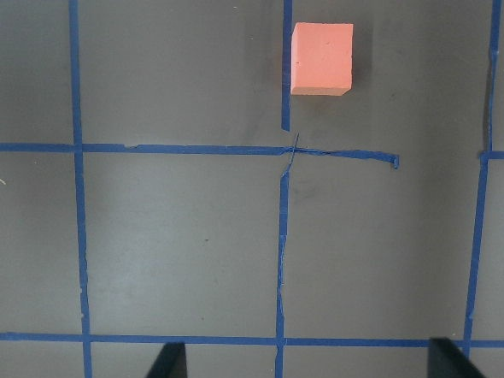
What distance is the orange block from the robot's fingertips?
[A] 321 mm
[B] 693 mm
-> [A]
